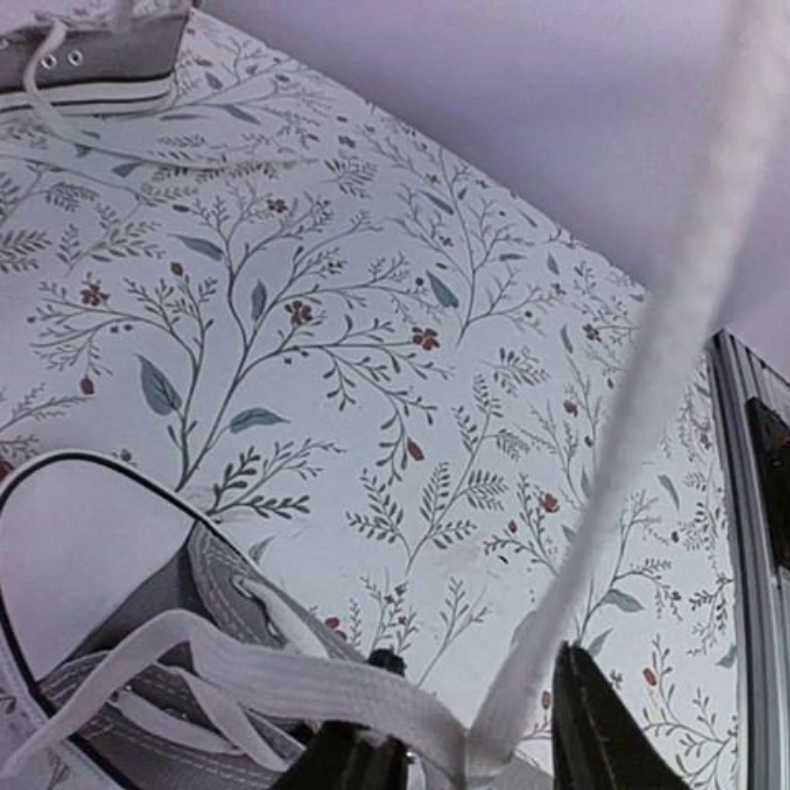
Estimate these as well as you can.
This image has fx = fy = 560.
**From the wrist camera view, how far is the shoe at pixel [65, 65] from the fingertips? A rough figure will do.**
15 in

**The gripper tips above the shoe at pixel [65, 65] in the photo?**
no

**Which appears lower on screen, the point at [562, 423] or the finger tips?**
the finger tips

